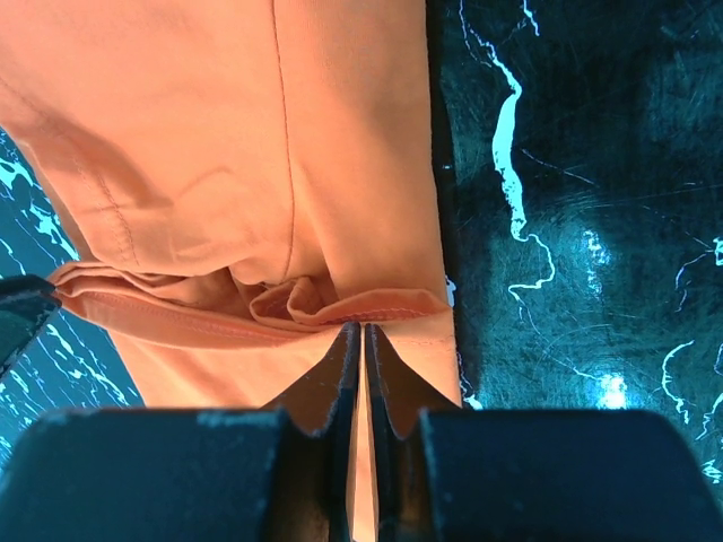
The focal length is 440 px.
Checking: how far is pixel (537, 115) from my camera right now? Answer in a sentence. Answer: The distance from the camera to pixel (537, 115) is 13.0 cm.
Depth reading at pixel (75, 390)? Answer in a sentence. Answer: The distance from the camera to pixel (75, 390) is 37.3 cm.
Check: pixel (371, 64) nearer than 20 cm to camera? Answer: Yep
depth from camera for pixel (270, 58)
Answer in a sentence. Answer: From the lens, pixel (270, 58) is about 12.6 cm away.
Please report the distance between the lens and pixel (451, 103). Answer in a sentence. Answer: From the viewpoint of this photo, pixel (451, 103) is 13.7 cm away.
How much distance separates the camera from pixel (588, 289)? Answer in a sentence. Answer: The camera is separated from pixel (588, 289) by 15.3 cm.
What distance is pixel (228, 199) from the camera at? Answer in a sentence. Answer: Pixel (228, 199) has a depth from the camera of 16.2 cm.
